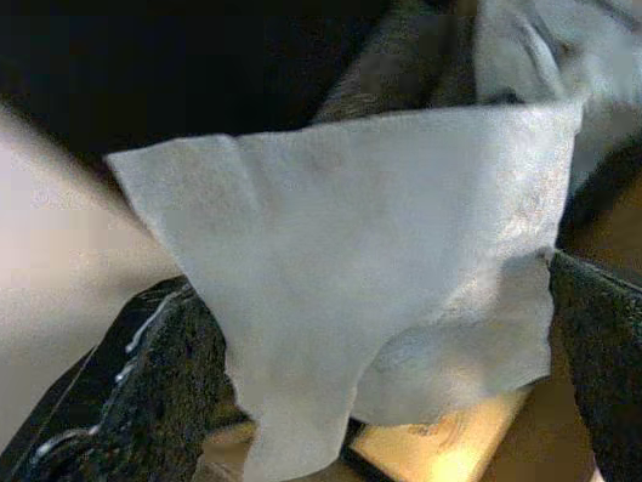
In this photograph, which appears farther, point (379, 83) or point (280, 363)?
point (379, 83)

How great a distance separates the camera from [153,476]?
0.071m

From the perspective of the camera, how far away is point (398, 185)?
0.091 metres

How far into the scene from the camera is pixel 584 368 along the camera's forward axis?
0.090 m

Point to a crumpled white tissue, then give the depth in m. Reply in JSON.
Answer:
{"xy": [365, 216], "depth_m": 0.091}

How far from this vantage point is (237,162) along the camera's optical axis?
83 mm

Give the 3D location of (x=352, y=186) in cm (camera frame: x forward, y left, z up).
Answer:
(9.0, -0.6, 1.0)

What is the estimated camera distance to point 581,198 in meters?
0.409

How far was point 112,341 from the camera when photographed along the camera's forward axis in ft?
0.236

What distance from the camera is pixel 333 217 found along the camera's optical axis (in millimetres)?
90

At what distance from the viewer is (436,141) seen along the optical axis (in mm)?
92

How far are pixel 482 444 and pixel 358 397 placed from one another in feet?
0.788

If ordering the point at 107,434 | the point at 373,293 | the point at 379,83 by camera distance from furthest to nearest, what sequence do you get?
the point at 379,83
the point at 373,293
the point at 107,434

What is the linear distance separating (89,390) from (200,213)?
3.0 centimetres

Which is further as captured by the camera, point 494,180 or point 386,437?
point 386,437

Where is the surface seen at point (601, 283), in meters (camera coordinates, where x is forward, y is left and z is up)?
(0.085, -0.050, -0.008)

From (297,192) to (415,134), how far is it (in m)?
0.025

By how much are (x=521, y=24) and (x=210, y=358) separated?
12.22 inches
